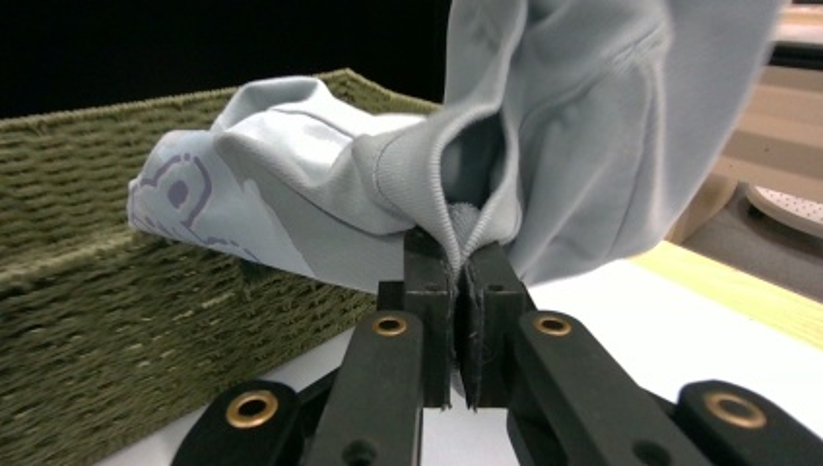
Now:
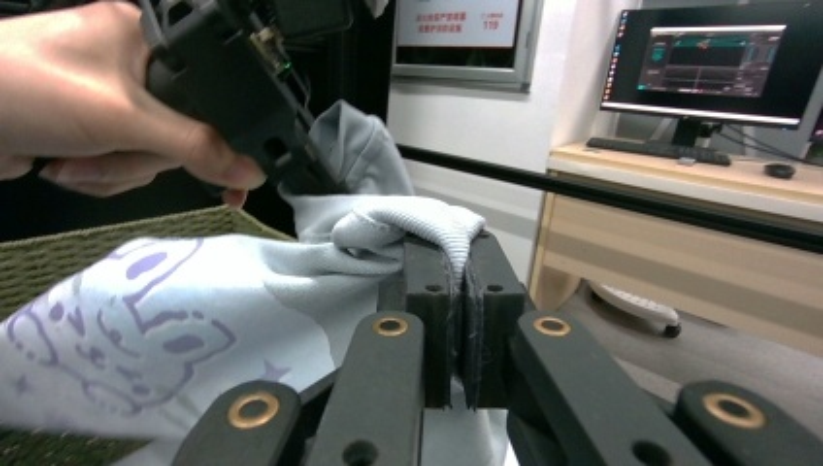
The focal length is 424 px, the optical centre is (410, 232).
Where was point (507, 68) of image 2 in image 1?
out of view
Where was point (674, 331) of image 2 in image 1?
out of view
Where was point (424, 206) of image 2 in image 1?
moved
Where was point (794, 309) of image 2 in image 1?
out of view
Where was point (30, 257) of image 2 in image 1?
[121, 129]
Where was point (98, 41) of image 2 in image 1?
out of view
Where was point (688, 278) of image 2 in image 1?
out of view
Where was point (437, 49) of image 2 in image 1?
out of view
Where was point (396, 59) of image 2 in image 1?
out of view
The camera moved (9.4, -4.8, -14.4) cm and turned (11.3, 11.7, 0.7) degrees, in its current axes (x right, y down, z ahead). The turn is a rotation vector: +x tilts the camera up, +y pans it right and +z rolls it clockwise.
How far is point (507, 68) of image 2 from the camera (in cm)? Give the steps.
Same point in image 1: out of view, so can't triangulate
Depth ≈ 137.8 cm
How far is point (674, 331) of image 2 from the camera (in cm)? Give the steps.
Same point in image 1: out of view, so can't triangulate
Depth ≈ 164.3 cm
